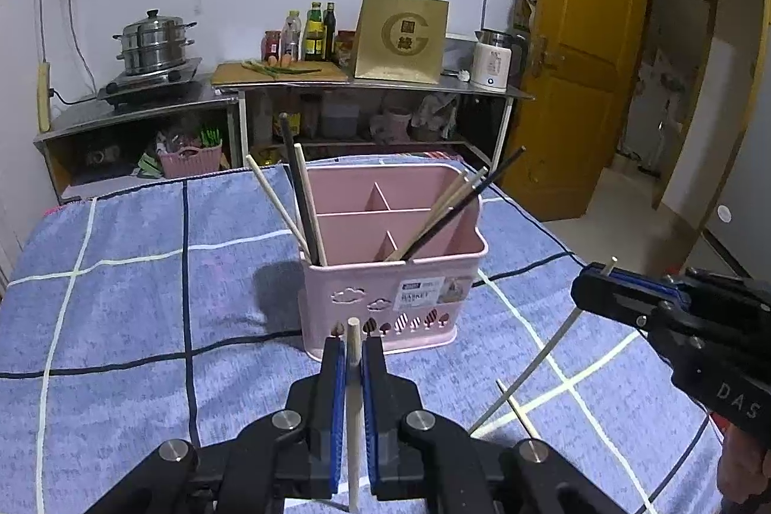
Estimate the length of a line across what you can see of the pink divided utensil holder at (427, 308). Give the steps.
Physical span ≈ 16.9 cm
Opposite edges: (389, 165), (395, 352)
Apparent span = √((395 − 389)² + (352 − 165)²) = 187 px
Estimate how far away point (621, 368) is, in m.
0.307
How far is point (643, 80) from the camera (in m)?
2.371
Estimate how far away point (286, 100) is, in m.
1.367
